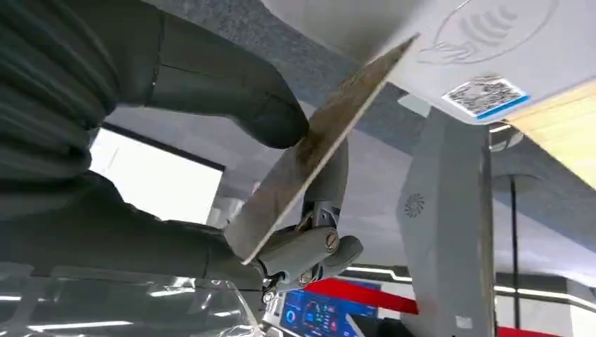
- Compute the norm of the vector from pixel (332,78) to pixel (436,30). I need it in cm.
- It's about 138.8 centimeters.
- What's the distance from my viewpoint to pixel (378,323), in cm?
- 100.8 centimeters.
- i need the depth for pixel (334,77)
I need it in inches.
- 56.0 inches, roughly.
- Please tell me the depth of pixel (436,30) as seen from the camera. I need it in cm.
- 9.7 centimeters, roughly.
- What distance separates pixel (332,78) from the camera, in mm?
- The depth is 1424 millimeters.
